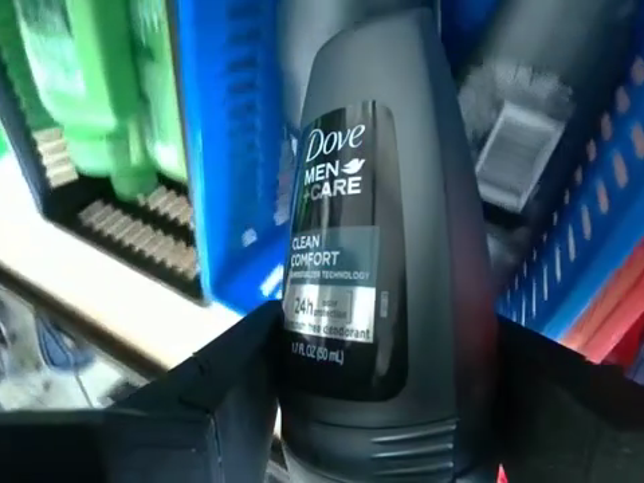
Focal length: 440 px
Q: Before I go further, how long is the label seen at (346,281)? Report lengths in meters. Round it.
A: 0.05 m
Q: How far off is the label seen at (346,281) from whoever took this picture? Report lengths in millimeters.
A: 73 mm
